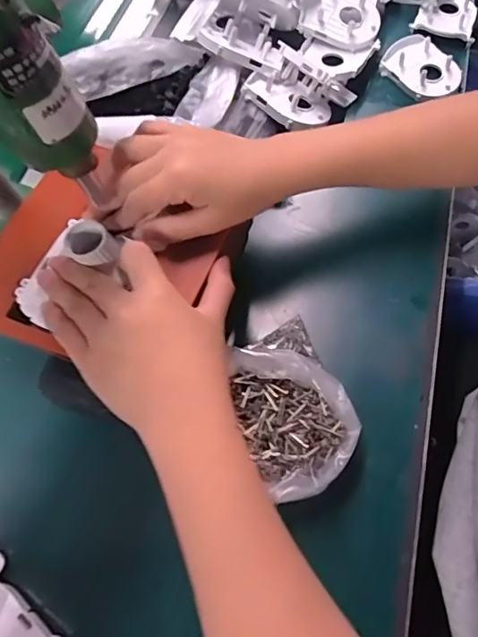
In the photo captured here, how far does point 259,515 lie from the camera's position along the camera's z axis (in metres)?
0.29

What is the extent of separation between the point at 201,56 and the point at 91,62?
0.10 metres

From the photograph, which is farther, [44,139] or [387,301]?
[387,301]

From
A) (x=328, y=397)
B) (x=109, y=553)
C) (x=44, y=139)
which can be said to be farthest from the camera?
(x=109, y=553)

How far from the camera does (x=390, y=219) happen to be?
1.389 ft

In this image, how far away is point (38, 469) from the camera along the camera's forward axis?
0.41 metres

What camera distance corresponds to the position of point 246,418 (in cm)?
37.1

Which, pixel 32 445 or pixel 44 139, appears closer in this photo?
pixel 44 139

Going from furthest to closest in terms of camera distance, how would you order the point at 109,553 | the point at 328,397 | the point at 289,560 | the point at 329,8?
the point at 329,8 > the point at 109,553 > the point at 328,397 > the point at 289,560

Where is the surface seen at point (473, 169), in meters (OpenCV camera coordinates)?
(0.179, -0.114, 0.343)

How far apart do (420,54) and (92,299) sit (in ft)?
1.33

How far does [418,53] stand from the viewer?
47.1cm

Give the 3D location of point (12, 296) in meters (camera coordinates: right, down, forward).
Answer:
(-0.142, -0.022, 0.376)

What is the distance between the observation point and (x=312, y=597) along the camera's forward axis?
28.6 cm

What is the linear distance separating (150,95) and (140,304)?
0.915 ft

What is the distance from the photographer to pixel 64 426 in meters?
0.42

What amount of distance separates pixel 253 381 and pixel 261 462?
0.05m

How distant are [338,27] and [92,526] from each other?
47.5cm

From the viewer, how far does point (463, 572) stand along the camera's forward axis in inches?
15.67

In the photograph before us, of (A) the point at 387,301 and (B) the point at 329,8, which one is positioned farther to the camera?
(B) the point at 329,8

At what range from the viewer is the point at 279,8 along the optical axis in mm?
460

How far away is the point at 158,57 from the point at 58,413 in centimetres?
33.2

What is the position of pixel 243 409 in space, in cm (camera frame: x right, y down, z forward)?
(0.8, 5.7, 37.2)
